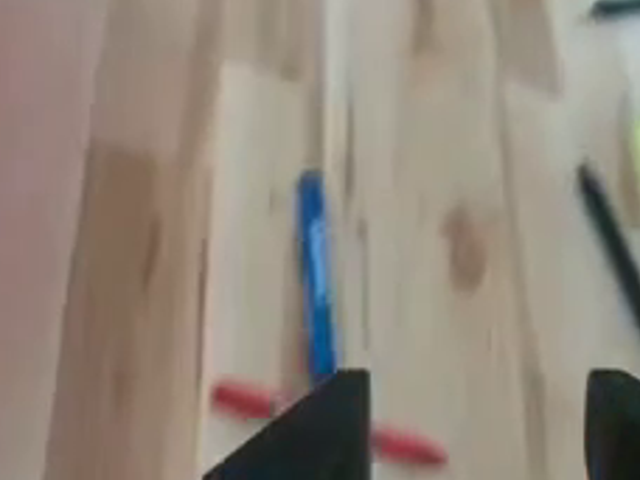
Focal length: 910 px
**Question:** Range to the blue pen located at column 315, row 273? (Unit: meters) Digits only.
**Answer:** 0.327

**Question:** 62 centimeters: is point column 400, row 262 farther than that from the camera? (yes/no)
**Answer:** no

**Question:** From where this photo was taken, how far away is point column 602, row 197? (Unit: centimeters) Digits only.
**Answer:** 42.0

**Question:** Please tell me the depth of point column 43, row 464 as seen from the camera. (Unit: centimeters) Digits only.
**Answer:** 26.2

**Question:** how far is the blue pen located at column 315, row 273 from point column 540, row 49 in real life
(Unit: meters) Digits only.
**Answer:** 0.199

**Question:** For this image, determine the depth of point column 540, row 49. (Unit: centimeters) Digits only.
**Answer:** 45.1

